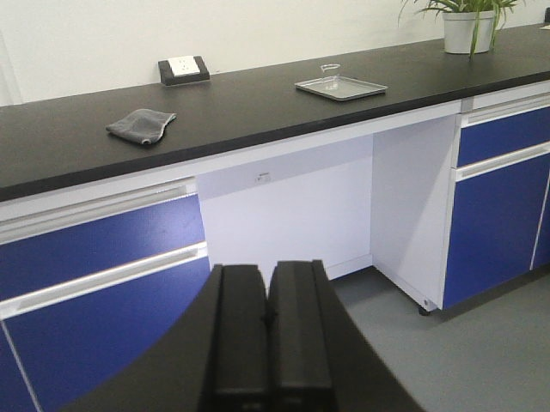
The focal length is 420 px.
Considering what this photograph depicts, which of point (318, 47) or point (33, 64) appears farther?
point (318, 47)

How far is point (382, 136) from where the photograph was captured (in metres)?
1.37

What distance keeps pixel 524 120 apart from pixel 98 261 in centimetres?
112.9

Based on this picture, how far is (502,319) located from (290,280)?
1.52m

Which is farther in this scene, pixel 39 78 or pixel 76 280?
pixel 39 78

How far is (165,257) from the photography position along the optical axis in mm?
866

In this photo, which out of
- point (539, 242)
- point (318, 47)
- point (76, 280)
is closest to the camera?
point (76, 280)

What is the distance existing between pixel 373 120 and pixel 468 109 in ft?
0.94

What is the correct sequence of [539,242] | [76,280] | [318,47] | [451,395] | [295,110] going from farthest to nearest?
[318,47] > [539,242] > [451,395] > [295,110] > [76,280]

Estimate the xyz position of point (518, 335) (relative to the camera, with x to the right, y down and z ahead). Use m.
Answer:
(0.769, 0.449, 1.292)

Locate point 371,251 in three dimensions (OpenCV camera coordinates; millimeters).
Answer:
(401, 240, 1592)

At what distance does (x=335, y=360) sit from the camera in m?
0.08

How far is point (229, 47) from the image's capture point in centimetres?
149.4

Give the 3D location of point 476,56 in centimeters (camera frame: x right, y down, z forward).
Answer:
(68.6, -42.5, 138.4)

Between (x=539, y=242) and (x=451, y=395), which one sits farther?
(x=539, y=242)

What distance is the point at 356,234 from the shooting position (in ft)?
5.05

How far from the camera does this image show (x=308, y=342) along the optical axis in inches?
3.16

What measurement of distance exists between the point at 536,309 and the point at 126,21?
160.9 centimetres

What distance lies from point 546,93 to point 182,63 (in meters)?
1.08

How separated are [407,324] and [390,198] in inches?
16.07

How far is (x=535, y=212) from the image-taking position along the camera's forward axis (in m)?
1.33

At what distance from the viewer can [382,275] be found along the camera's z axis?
63.36 inches

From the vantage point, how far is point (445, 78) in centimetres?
112.6
